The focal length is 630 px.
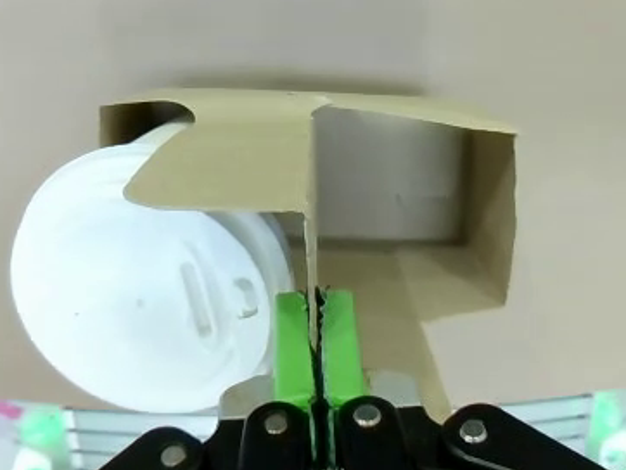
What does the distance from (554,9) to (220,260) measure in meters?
0.30

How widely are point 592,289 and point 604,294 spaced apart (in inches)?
0.54

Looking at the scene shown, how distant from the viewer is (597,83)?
15.89 inches

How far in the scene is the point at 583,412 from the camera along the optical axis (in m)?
0.71

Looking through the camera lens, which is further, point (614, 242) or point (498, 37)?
point (614, 242)

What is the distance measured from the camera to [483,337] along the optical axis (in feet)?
1.52

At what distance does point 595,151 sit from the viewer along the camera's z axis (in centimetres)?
42.0

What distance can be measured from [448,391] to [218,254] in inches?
12.17

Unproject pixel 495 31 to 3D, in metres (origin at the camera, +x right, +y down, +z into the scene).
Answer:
(0.122, -0.132, 0.389)

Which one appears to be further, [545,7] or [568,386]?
[568,386]

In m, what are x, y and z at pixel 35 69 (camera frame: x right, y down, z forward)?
(-0.184, -0.108, 0.379)

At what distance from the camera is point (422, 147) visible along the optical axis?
0.41m

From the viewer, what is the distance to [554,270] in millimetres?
449

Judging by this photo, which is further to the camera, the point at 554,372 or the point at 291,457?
the point at 554,372

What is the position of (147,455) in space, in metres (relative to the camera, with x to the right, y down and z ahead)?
(-0.030, 0.041, 0.107)

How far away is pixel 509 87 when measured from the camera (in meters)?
0.40

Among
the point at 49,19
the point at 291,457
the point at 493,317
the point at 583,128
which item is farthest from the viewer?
the point at 493,317

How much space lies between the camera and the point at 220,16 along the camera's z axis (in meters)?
0.38

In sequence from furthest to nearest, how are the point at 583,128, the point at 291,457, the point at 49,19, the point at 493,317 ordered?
1. the point at 493,317
2. the point at 583,128
3. the point at 49,19
4. the point at 291,457

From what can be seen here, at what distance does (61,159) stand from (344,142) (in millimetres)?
192

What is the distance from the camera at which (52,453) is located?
0.65 meters

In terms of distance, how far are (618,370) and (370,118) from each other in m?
0.31
